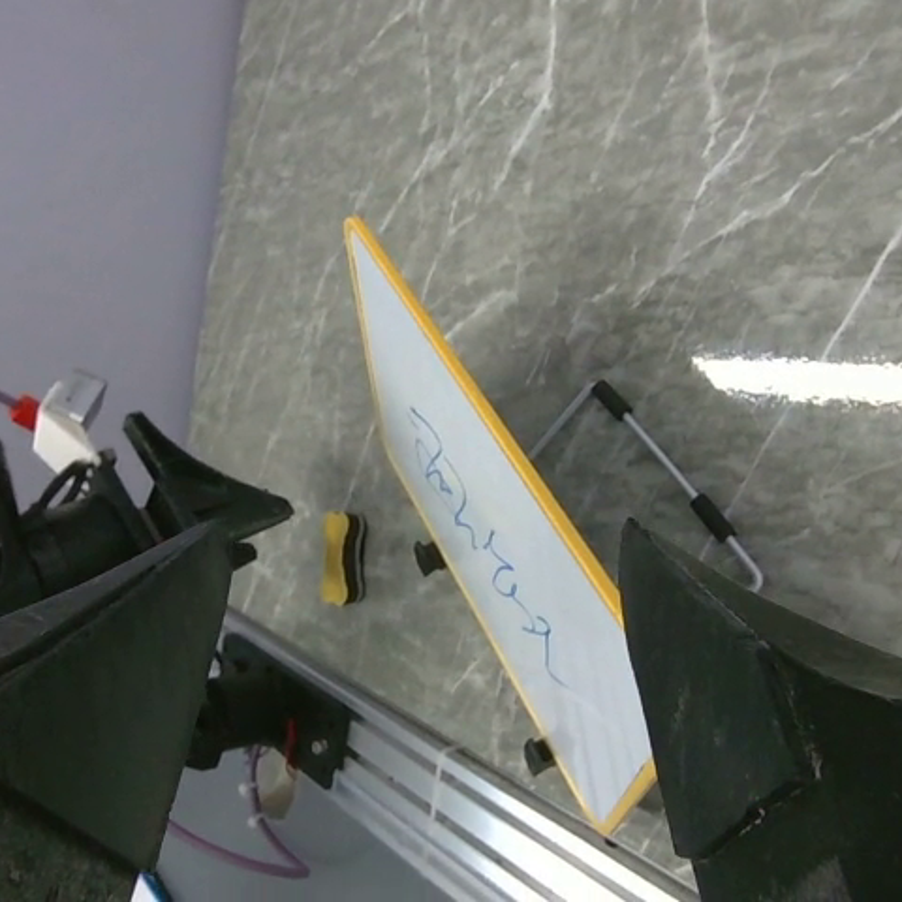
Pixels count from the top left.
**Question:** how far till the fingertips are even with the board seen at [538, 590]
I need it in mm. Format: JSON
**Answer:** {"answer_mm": 79}

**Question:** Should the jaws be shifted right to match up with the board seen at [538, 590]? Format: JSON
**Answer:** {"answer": true}

